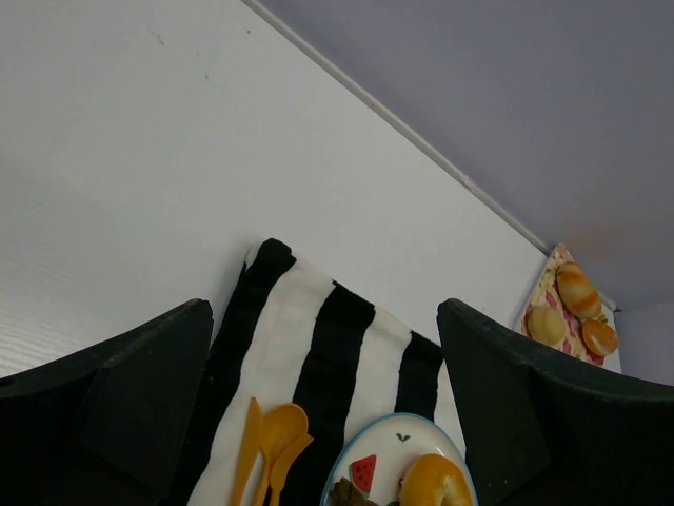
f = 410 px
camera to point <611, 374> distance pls Estimated at 78 mm.
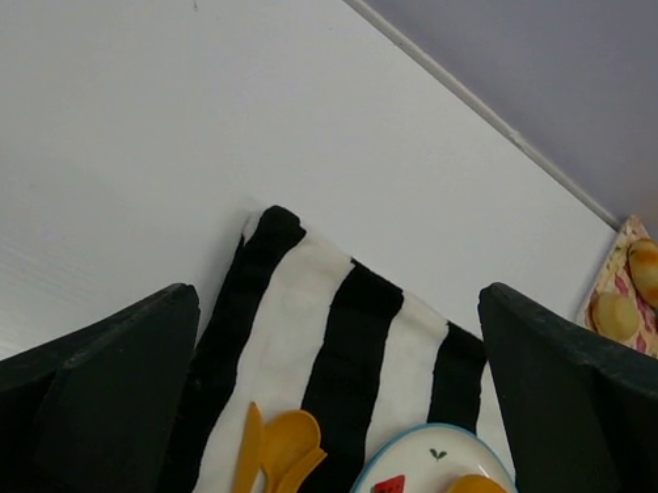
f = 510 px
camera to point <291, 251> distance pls Estimated at 374 mm.
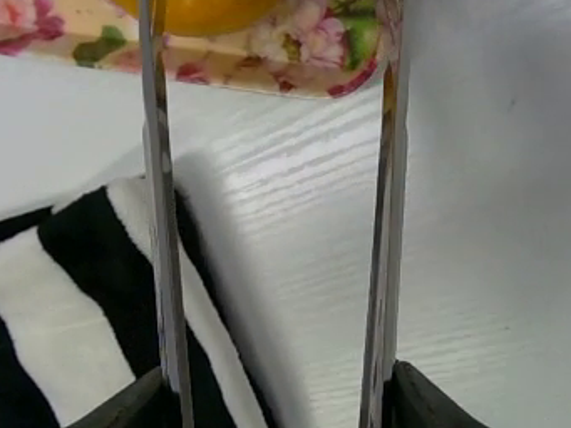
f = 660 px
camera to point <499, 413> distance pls Estimated at 239 mm.
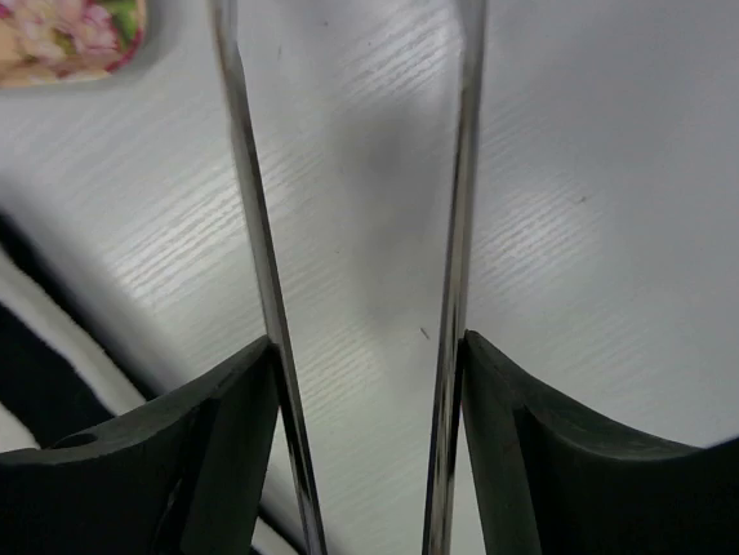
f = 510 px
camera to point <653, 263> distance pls Estimated at 206 mm.
